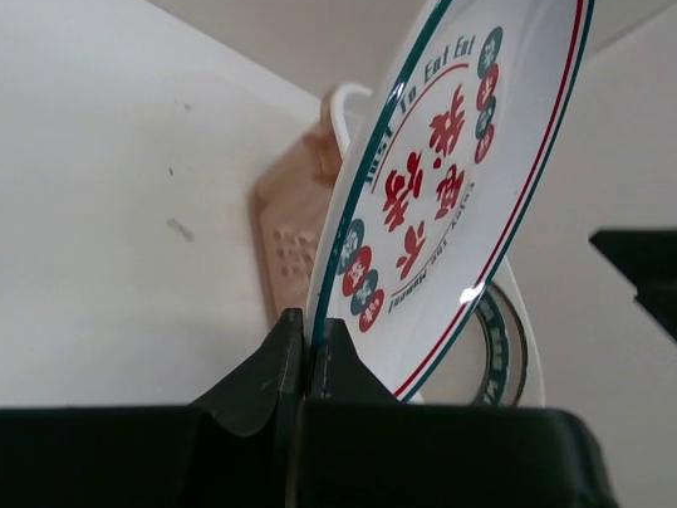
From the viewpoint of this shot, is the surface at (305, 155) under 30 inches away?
yes

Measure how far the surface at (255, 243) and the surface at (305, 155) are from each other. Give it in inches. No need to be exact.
5 inches

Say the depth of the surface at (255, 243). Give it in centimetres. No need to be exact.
55 centimetres

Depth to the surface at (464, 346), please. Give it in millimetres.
457 millimetres

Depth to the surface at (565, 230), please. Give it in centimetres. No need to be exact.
85 centimetres

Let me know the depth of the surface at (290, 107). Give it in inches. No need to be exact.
29 inches

